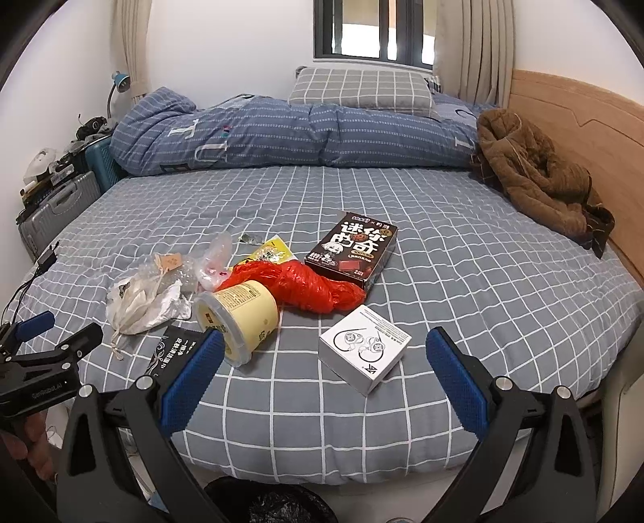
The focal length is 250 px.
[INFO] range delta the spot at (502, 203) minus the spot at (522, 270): 27 cm
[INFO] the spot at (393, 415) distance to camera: 21 cm
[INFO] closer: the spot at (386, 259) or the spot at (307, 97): the spot at (386, 259)
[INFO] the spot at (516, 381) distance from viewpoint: 22 cm
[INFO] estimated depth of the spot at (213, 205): 59 cm
